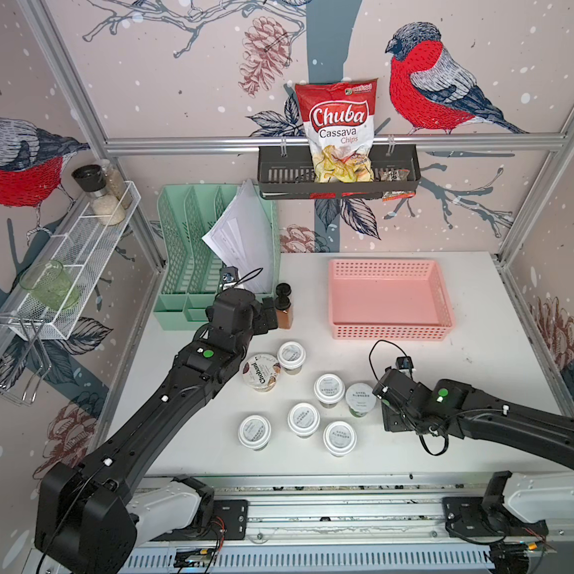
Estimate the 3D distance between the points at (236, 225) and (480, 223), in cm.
80.1
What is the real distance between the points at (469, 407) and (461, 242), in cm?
81.5
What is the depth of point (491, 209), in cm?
116.6
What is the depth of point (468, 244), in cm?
124.1
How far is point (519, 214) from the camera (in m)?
1.14
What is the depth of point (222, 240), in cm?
92.8
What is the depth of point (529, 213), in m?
1.11
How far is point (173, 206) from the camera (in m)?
1.11
